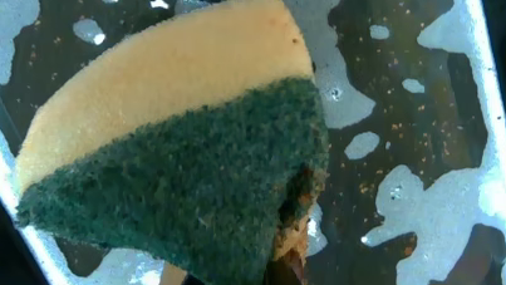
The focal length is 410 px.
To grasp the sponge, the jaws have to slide left.
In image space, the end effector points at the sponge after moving up.
